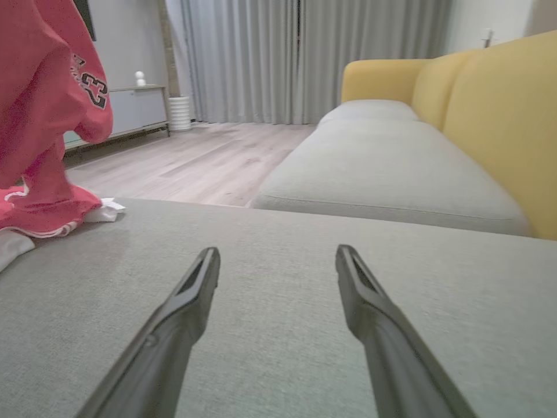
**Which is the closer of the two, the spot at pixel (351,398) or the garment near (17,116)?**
the spot at pixel (351,398)

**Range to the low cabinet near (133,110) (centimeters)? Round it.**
254 cm

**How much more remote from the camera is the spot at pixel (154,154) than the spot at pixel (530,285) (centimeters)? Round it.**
213 cm

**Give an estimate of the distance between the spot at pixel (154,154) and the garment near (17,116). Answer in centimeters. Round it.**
229 cm

